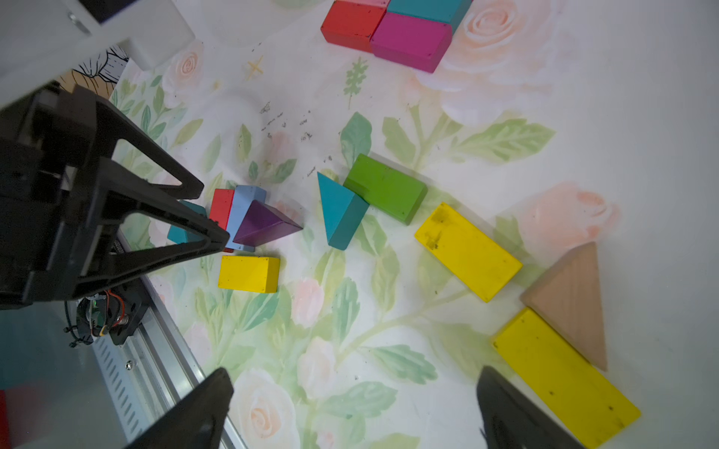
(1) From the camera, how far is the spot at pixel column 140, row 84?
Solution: 39.0 cm
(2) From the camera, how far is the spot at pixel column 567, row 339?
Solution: 12.4 cm
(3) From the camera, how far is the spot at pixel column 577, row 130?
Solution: 15.8 cm
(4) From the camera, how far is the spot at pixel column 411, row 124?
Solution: 20.2 cm
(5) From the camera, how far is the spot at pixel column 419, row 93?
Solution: 20.3 cm
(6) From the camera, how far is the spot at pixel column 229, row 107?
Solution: 29.5 cm
